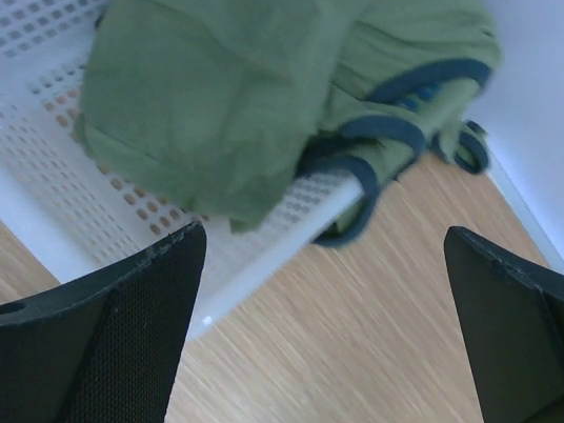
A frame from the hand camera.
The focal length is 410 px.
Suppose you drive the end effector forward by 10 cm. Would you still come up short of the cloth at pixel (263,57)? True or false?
true
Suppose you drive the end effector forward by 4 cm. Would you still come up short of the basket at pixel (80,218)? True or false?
true
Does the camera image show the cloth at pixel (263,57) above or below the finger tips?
The cloth at pixel (263,57) appears above the finger tips in the camera image.
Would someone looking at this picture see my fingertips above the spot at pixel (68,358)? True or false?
True.
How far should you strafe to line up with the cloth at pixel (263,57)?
I'd say 47 mm left.
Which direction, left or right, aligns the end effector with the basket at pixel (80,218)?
Should be left.
